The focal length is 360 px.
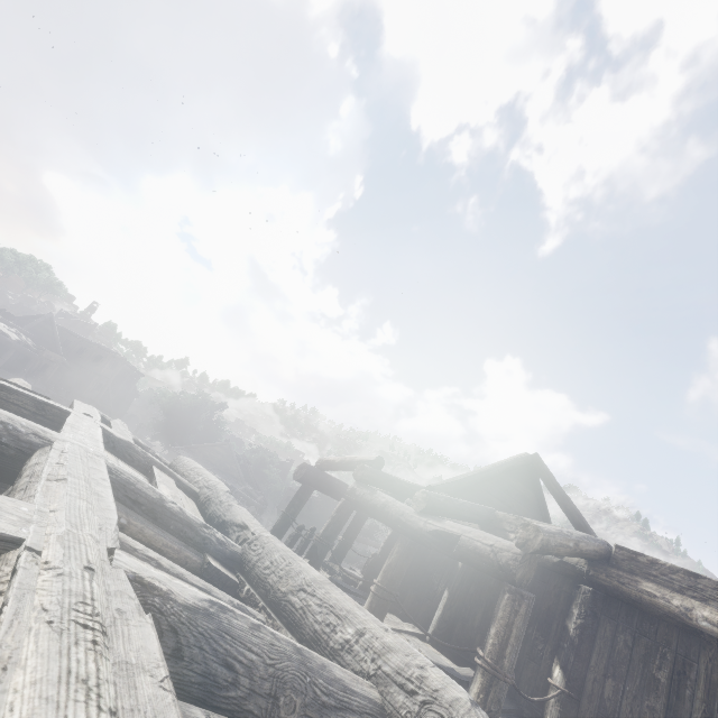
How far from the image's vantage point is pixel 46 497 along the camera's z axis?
66.1 inches

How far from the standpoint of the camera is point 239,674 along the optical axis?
1.53m

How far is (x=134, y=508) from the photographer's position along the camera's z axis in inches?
126

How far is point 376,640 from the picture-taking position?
96.7 inches

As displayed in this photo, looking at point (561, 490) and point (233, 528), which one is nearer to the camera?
point (233, 528)

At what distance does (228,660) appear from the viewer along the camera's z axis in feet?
4.98

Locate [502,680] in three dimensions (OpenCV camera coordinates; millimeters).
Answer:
(1827, 4106, 4586)

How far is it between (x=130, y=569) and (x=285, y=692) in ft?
3.08

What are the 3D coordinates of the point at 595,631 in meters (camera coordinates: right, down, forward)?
(3.87, 4.46, 5.88)

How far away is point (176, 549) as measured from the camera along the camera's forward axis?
10.7 ft

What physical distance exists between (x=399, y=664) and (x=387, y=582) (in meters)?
4.80

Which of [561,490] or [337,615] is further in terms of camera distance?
[561,490]

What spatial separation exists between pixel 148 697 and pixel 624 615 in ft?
25.1

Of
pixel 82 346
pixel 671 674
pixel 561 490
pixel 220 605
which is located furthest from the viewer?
pixel 82 346

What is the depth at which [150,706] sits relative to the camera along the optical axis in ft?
2.61

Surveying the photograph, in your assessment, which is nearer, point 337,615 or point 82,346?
point 337,615

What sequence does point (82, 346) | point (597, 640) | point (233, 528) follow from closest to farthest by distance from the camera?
point (233, 528) → point (597, 640) → point (82, 346)

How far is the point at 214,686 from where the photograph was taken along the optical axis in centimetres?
145

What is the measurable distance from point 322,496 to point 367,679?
43.8 m

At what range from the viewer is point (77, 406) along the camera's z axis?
18.8 feet

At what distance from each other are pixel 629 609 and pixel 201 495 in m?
7.06

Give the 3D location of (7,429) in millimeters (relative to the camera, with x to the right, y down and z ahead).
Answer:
(-2593, 517, 2646)

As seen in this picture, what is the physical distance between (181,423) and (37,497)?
56633 mm
